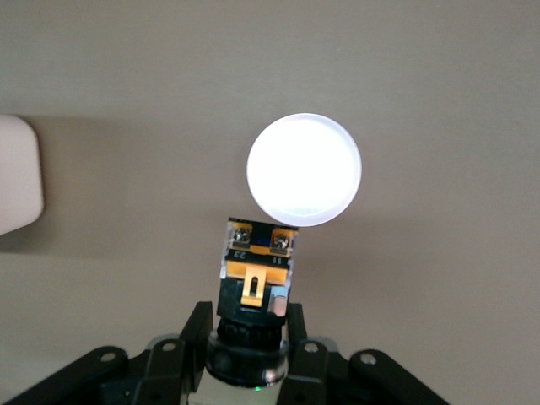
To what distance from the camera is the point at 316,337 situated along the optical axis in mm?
600

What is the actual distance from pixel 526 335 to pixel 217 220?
581mm

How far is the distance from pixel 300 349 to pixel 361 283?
49.6 cm

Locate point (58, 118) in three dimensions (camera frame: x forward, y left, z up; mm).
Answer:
(575, 380, 152)

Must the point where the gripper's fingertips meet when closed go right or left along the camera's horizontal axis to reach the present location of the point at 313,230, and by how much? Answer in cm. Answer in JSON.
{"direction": "right", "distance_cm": 8.3}

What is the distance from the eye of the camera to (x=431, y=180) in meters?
0.541

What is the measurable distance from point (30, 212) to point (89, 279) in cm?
16.0

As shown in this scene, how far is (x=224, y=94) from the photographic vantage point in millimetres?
546

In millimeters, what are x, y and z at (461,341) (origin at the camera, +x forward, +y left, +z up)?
(581, -341, -247)

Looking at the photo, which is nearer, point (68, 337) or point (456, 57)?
point (456, 57)

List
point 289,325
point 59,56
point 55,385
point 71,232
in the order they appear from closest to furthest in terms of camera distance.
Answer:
1. point 55,385
2. point 289,325
3. point 59,56
4. point 71,232

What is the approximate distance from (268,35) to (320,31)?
8.2 cm

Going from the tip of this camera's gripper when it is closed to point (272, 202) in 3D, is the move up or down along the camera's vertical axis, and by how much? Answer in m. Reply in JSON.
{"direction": "up", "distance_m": 0.062}

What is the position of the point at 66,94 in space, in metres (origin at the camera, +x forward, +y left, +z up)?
(0.567, 0.361, 0.193)

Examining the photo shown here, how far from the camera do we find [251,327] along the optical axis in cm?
13.1

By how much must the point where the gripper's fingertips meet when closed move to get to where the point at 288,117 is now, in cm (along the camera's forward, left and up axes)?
(36.1, -3.6, 19.8)

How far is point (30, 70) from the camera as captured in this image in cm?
56.5

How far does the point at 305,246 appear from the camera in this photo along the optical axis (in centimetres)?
57.7

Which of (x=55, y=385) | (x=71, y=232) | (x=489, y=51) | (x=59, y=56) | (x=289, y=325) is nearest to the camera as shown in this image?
(x=55, y=385)

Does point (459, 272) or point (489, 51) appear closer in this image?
point (489, 51)

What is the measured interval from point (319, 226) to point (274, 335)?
1.455 feet

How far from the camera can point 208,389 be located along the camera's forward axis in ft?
2.098

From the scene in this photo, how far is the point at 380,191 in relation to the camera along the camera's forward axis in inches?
21.68

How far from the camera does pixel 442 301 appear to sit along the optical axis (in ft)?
1.878

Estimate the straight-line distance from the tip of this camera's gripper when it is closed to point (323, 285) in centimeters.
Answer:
44.3

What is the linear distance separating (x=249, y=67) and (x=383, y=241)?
1.219 ft
